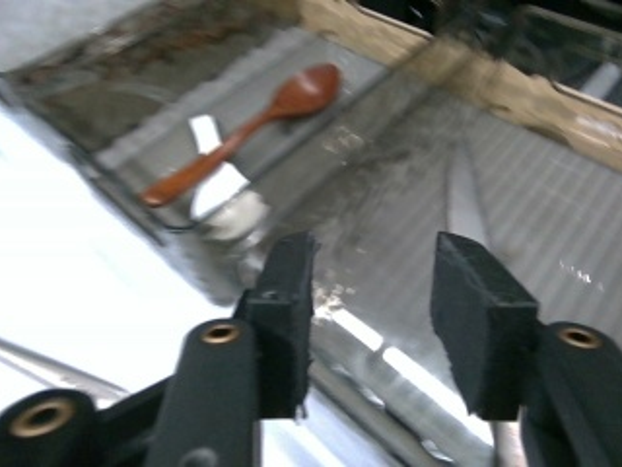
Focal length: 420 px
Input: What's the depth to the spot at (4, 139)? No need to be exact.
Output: About 35 cm from the camera.
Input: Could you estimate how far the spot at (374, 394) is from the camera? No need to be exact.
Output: Approximately 21 cm.
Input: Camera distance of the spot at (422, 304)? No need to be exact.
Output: Roughly 23 cm.
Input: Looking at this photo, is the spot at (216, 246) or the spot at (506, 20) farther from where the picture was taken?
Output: It would be the spot at (506, 20).
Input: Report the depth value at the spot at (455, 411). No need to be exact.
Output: 20 cm or so.
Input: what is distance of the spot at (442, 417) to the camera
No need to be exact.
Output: Roughly 20 cm from the viewpoint.
